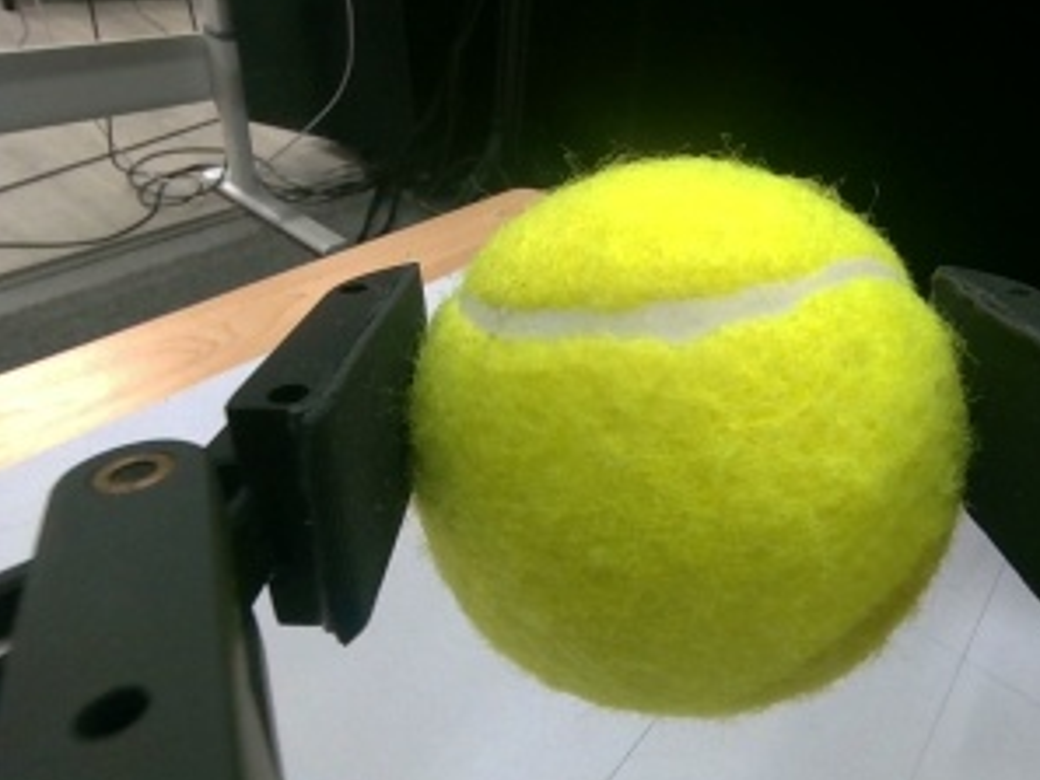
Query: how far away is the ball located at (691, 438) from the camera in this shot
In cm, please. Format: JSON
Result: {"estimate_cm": 5.7}
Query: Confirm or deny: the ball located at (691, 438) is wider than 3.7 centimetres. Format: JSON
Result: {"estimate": true}
